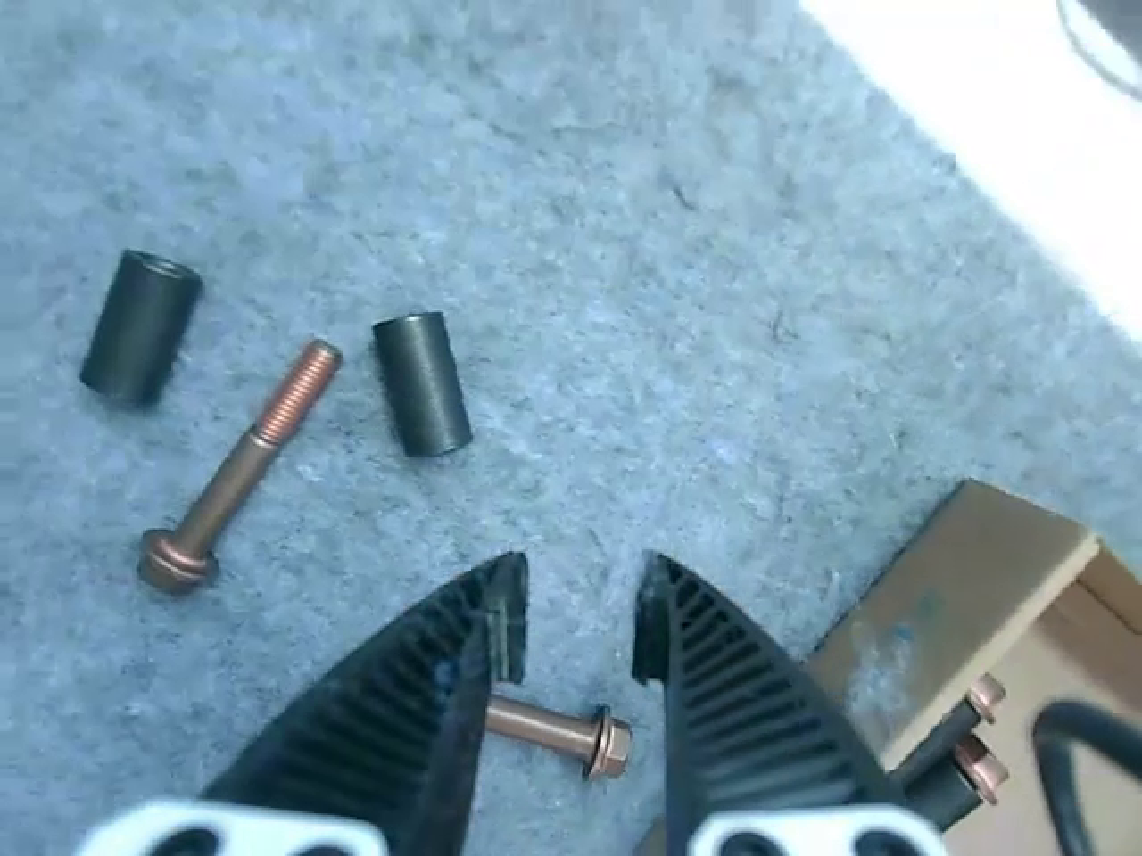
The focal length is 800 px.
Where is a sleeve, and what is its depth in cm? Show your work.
Position in the image: (422, 380)
Edges: (404, 316), (439, 456)
Size in pixels = sqrt((439 - 404)^2 + (456 - 316)^2) = 144 px
True size: about 3.5 cm
Depth = focal length * true size / size in pixels = 800 * 3.5 / 144 = 19.4 cm
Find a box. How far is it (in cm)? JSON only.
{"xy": [944, 571], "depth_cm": 20.6}
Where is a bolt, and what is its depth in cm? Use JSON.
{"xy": [554, 728], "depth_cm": 22.1}
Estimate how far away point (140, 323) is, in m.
0.190
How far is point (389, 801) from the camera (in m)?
0.080
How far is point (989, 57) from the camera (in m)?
0.209
